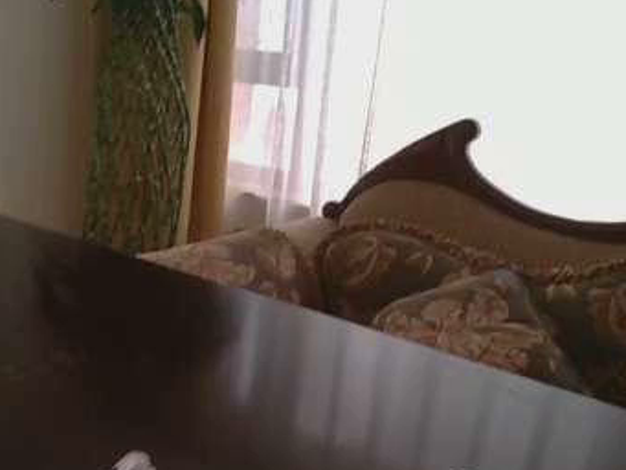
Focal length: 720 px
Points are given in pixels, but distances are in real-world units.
Estimate the distance that separates the spot at (x=307, y=118) and the spot at (x=581, y=173). -> Approx. 3 feet
Estimate the distance that separates the spot at (x=133, y=213) and the spot at (x=604, y=24). -> Approx. 5 feet
Estimate the distance that separates the spot at (x=459, y=197) and the spot at (x=19, y=210). -> Approx. 6 feet
How far is the spot at (x=604, y=24) from me, looking through this camera? -> Approx. 7 feet
